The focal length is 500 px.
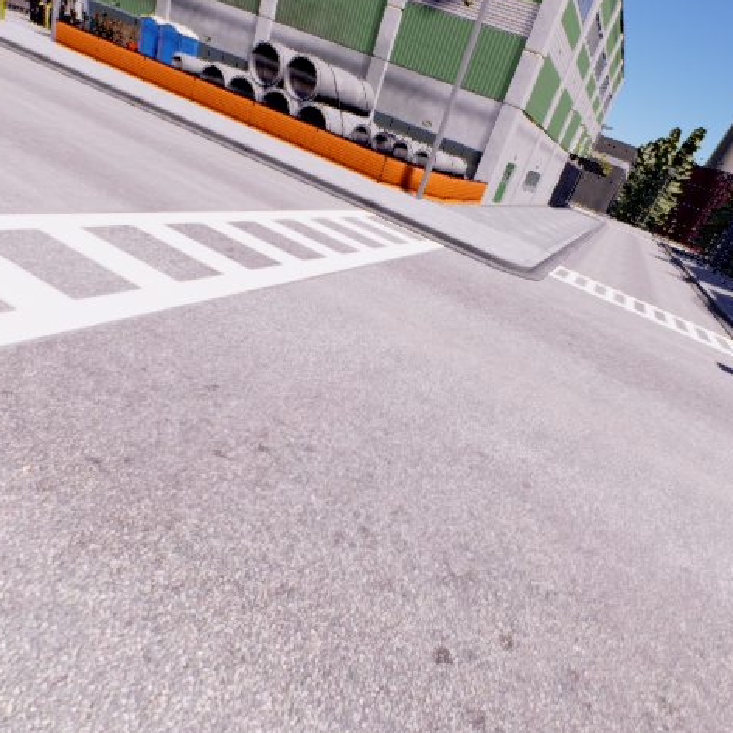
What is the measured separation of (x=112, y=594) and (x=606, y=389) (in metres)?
7.68

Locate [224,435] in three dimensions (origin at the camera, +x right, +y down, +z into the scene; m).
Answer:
(-1.18, 0.58, 4.33)

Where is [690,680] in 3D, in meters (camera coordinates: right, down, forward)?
(2.35, 2.28, 3.46)

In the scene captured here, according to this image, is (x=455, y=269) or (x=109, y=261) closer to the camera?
(x=109, y=261)

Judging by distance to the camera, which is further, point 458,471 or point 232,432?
point 458,471

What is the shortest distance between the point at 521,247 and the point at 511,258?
2.92m

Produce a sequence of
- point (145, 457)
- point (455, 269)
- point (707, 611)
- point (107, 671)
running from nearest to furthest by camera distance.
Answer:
point (107, 671) < point (145, 457) < point (707, 611) < point (455, 269)

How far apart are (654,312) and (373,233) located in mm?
10248

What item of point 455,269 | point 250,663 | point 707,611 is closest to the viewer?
point 250,663

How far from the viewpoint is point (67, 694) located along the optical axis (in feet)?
8.05

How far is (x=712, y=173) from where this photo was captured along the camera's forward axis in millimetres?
74114

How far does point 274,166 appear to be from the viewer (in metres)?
16.3

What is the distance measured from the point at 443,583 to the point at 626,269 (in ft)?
83.0

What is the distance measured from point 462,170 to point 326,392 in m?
23.4

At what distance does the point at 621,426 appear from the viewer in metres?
7.03

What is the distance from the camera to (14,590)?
2795 mm

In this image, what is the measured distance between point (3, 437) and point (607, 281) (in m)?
19.6

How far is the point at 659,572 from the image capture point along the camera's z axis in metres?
4.41

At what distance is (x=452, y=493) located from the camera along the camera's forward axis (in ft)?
14.9

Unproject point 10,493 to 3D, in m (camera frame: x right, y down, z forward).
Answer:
(-2.19, 0.78, 3.29)

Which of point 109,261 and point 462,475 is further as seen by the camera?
point 109,261

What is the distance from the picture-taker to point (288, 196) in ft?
44.0

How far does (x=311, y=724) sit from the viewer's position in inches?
102
